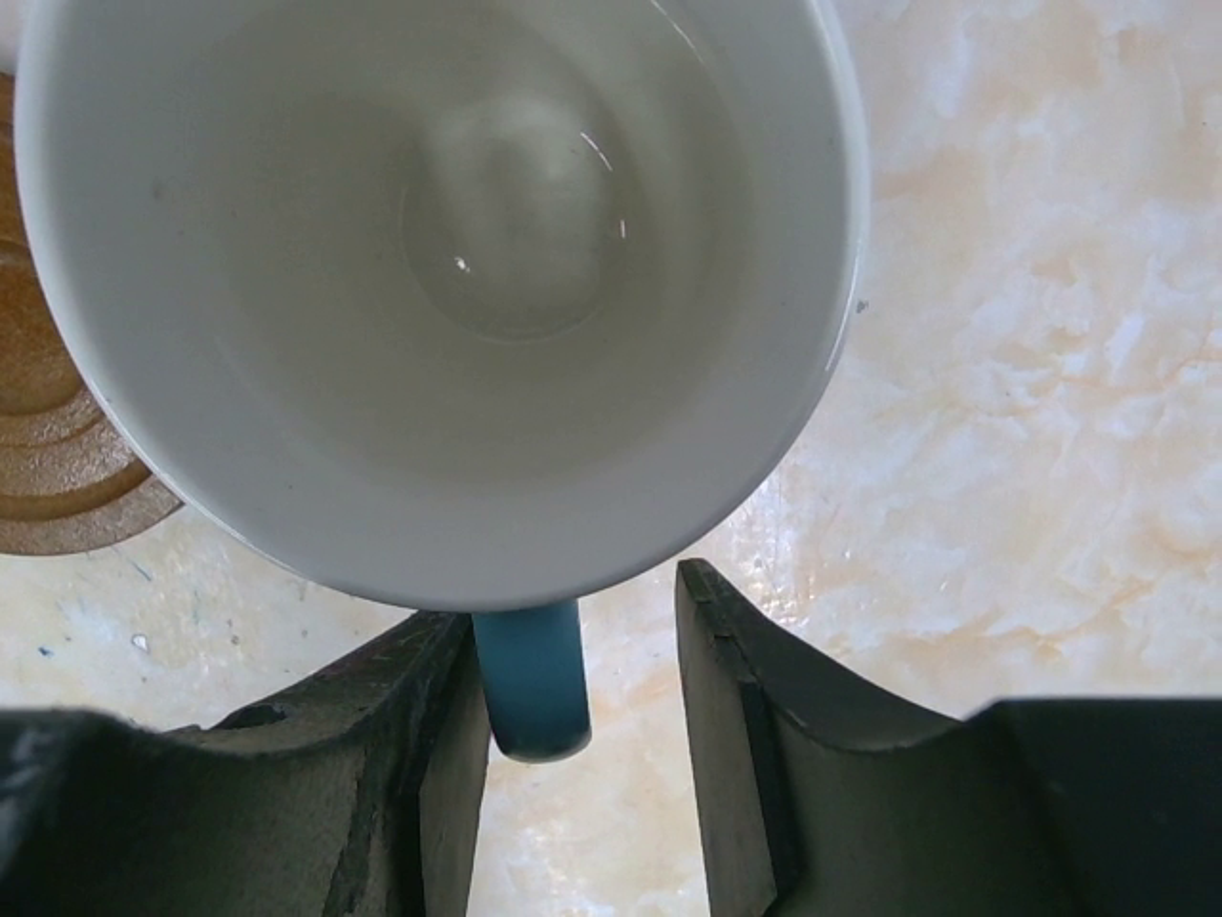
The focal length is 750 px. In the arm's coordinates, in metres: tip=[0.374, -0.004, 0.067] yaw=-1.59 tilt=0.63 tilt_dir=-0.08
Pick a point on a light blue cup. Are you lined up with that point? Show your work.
Light blue cup: pixel (461, 295)
Where the gripper would land if it went straight down: (592, 566)
Error right in the picture ≈ -0.028 m
Error up in the picture ≈ 0.051 m
Picture right, in the arm's axes = (cos(yaw), sin(yaw)) = (cos(-1.59), sin(-1.59)) = (-0.019, -1.000)
Picture up, in the arm's axes = (-sin(yaw), cos(yaw)) = (1.000, -0.019)
Move = error right × picture right + error up × picture up = -0.028 × (-0.019, -1.000) + 0.051 × (1.000, -0.019) = (0.052, 0.027) m
Target = tip + move = (0.374, -0.004) + (0.052, 0.027) = (0.426, 0.023) m
Length of the move = √(0.052² + 0.027²) = 0.059 m
Lined up (within 0.02 m)? 0.059 ≥ 0.02, so no
